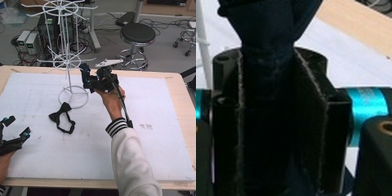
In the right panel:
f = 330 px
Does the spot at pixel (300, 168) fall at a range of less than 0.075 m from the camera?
Nope.
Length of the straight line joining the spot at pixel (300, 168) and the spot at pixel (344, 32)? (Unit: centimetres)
About 25.5 cm, straight-line.
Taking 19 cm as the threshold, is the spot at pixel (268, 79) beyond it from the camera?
Nope.
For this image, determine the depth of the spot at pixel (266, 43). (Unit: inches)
3.4 in, roughly.
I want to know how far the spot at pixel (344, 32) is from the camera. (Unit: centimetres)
33.5 cm from the camera.
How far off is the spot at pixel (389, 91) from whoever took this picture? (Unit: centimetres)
Roughly 9.1 cm from the viewpoint.
